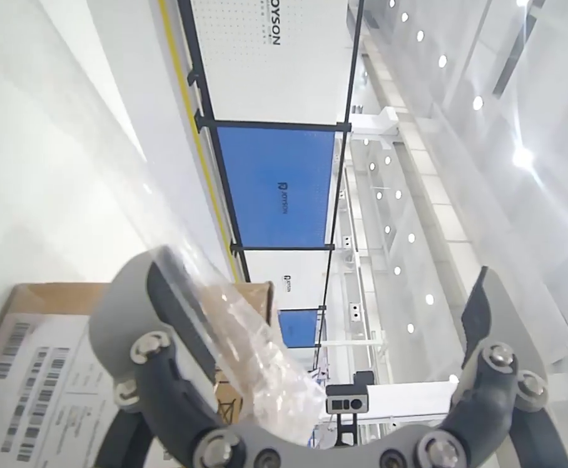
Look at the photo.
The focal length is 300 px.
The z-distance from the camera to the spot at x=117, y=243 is 31.9 cm.
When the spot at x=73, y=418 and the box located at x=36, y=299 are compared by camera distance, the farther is the box located at x=36, y=299.
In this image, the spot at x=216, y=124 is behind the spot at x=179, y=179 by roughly 32.4 cm.
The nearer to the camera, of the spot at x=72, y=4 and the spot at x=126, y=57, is the spot at x=72, y=4.
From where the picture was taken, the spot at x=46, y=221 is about 23.6 cm away.
